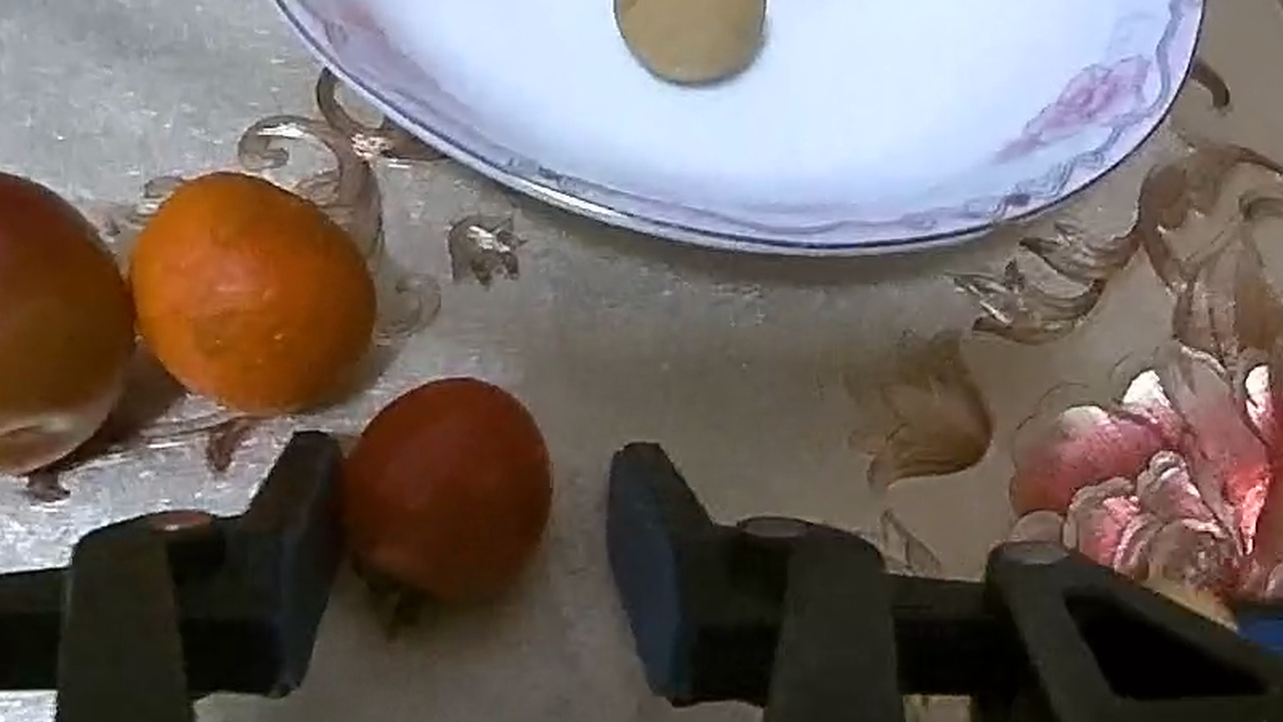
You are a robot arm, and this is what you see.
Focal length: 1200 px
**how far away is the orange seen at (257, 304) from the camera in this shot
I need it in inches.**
6.0 in

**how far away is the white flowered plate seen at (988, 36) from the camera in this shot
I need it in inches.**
8.1 in

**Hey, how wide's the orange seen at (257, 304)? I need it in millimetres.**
34 mm

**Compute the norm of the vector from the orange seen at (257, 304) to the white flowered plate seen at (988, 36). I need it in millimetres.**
142 mm

